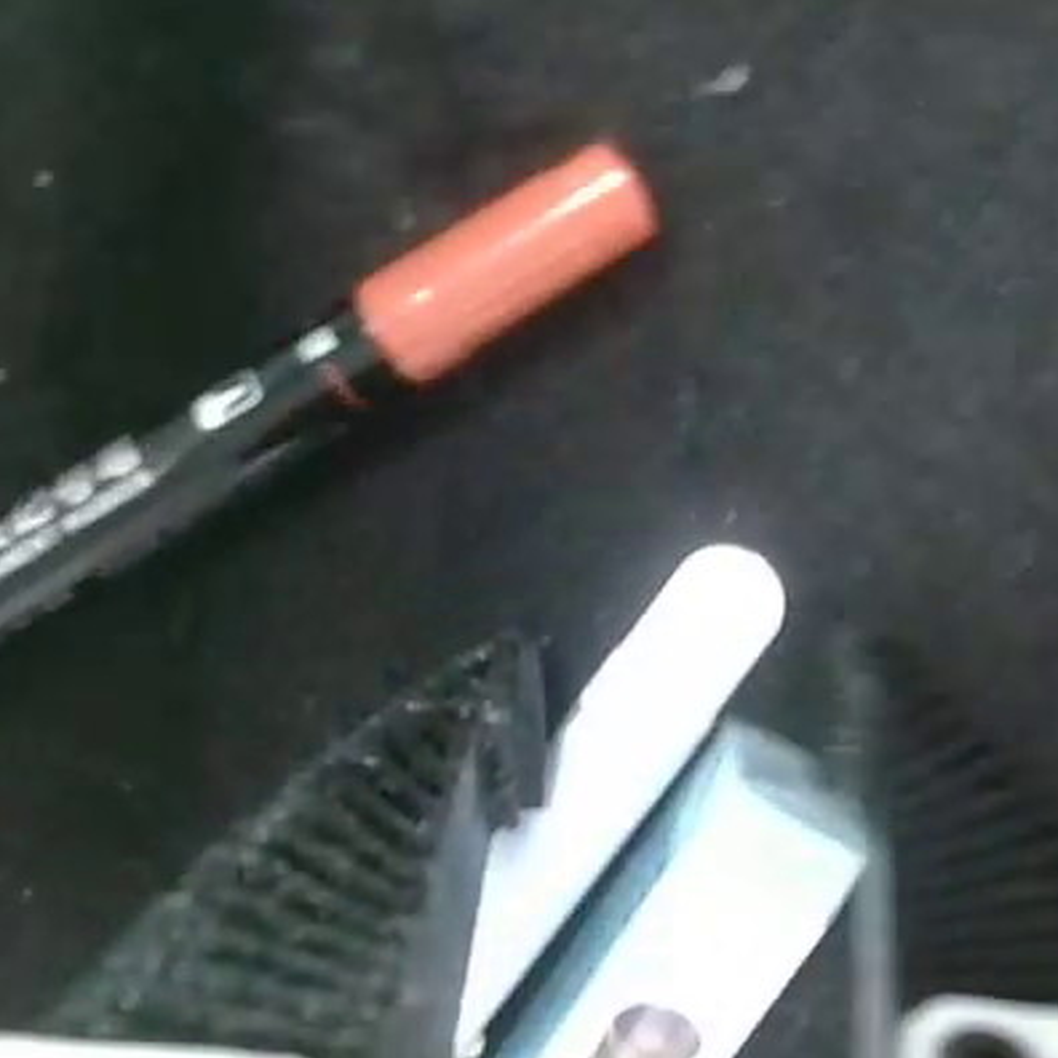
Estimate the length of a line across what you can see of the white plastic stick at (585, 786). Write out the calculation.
Actual span ~ 1.1 cm
Opposite edges: (549, 760), (637, 825)
Apparent span = sqrt((637 - 549)**2 + (825 - 760)**2) = 109 px
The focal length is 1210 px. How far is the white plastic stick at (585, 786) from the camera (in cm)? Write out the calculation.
Distance from the camera = focal length * actual span / apparent span = 1210 * 1.1 / 109 = 12.2 cm
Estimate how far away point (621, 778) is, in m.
0.12
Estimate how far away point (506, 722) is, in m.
0.11
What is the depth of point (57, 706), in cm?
12.7
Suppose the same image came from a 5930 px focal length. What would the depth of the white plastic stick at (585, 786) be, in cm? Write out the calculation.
Distance from the camera = focal length * actual span / apparent span = 5930 * 1.1 / 109 = 59.8 cm
